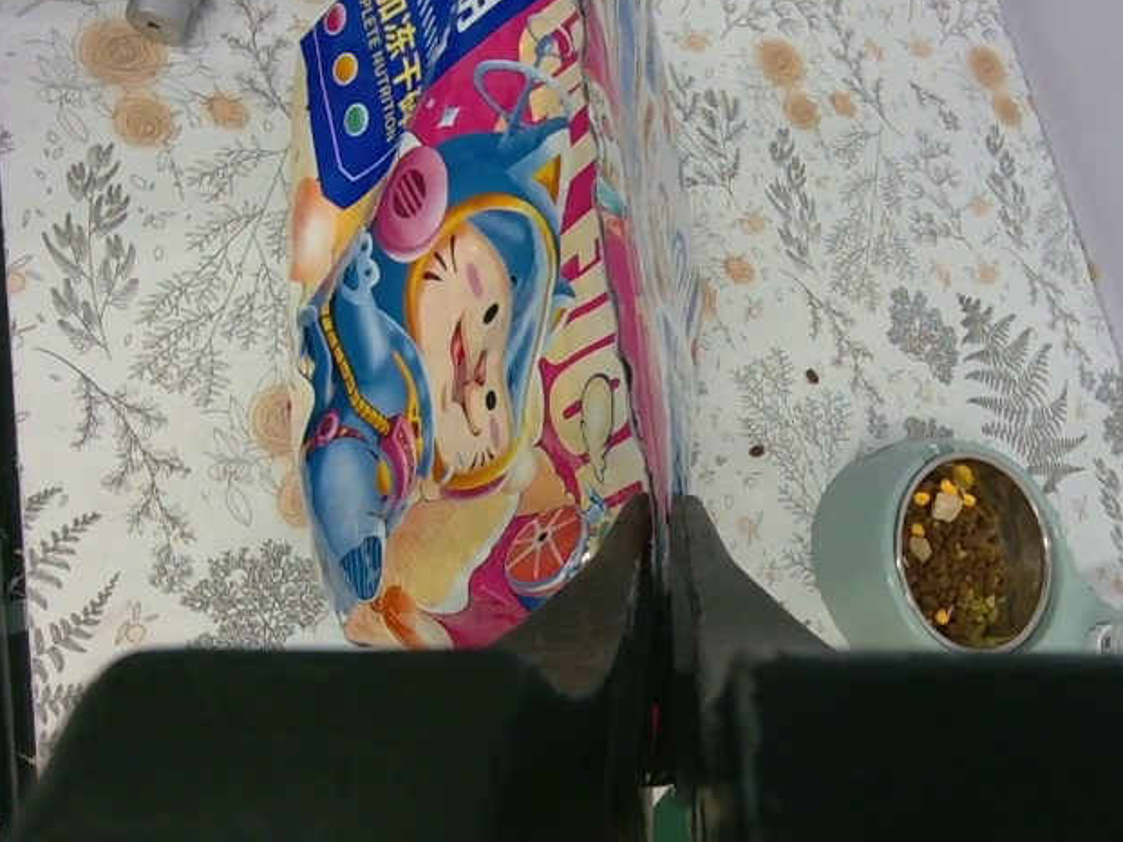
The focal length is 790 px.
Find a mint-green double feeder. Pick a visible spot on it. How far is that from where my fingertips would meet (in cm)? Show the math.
Where the fingertips would meet: pixel (665, 513), depth: about 14.9 cm
Mint-green double feeder: pixel (1053, 611), depth: about 46.5 cm
Forward = object depth - fingertip depth = 46.5 - 14.9 = 31.6 cm
Right of the fingertips: about 23.0 cm
Down from the fingertips: about 9.8 cm
Distance = sqrt(forward^2 + right^2 + down^2) = sqrt(31.6^2 + 23.0^2 + 9.8^2) = 40.3 cm
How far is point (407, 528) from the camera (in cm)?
21.6
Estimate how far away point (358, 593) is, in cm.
22.8
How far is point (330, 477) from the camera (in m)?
0.251
